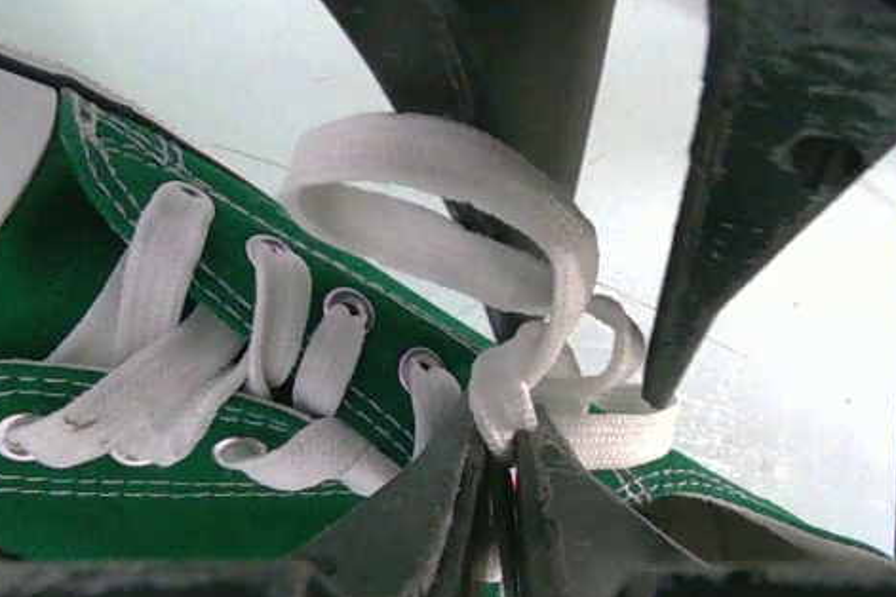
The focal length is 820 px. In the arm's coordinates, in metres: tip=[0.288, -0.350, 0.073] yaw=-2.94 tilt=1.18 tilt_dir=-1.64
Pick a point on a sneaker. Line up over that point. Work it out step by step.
Sneaker: at (48, 360)
Where the gripper would land: (356, 439)
Offset right in the picture ≈ -0.072 m
Offset up in the picture ≈ 0.008 m
Picture right, in the arm's axes = (cos(yaw), sin(yaw)) = (cos(-2.94), sin(-2.94)) = (-0.980, -0.200)
Picture up, in the arm's axes = (-sin(yaw), cos(yaw)) = (0.200, -0.980)
Move = offset right * picture right + offset up * picture up = -0.072 * (-0.980, -0.200) + 0.008 * (0.200, -0.980) = (0.072, 0.007) m
New position = tip + move = (0.288, -0.350) + (0.072, 0.007) = (0.360, -0.343) m
Length of the move = sqrt(0.072^2 + 0.007^2) = 0.072 m
Lined up already (within 0.02 m)? 0.072 >= 0.02, so no
